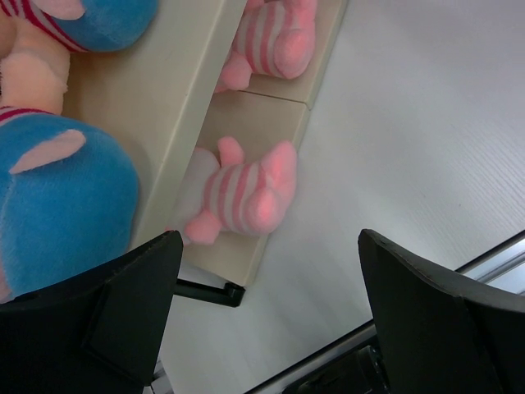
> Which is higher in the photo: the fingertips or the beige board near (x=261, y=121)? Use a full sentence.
The beige board near (x=261, y=121) is higher in the photo.
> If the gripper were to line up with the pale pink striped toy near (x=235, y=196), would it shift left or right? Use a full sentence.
Relative to my fingers, the pale pink striped toy near (x=235, y=196) is on my left.
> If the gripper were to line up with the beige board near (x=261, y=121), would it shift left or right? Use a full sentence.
Relative to my fingers, the beige board near (x=261, y=121) is on my left.
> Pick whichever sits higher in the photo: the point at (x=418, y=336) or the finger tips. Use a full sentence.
The finger tips are higher in the photo.
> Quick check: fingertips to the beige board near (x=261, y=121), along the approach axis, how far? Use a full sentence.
Depth-wise, along the approach, the beige board near (x=261, y=121) lies in front of the fingers by 24.7 cm.
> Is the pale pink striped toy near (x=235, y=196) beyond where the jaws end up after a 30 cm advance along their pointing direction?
no
